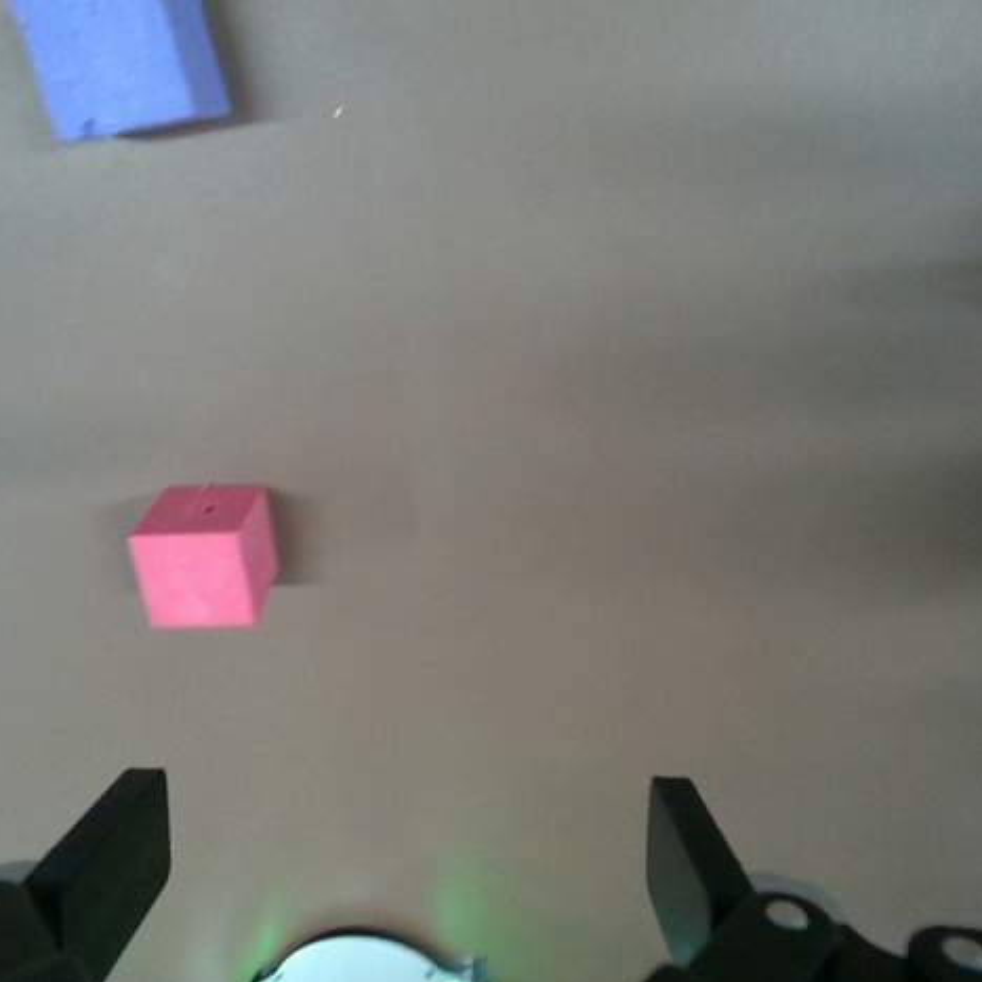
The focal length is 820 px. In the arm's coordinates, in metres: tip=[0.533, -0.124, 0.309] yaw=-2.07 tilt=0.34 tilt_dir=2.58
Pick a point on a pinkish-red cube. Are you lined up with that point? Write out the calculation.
Pinkish-red cube: pixel (205, 556)
Going straight down, the gripper lands at: (451, 389)
Error right in the image ≈ -0.132 m
Error up in the image ≈ -0.075 m
Image right, in the arm's axes = (cos(yaw), sin(yaw)) = (cos(-2.07), sin(-2.07)) = (-0.479, -0.878)
Image up, in the arm's axes = (-sin(yaw), cos(yaw)) = (0.878, -0.479)
Move = error right × image right + error up × image up = -0.132 × (-0.479, -0.878) + (-0.075) × (0.878, -0.479) = (-0.003, 0.152) m
Goal = tip + move = (0.533, -0.124) + (-0.003, 0.152) = (0.530, 0.028) m
Distance to move = √((-0.003)² + 0.152²) = 0.152 m
Lined up (within 0.02 m)? 0.152 ≥ 0.02, so no
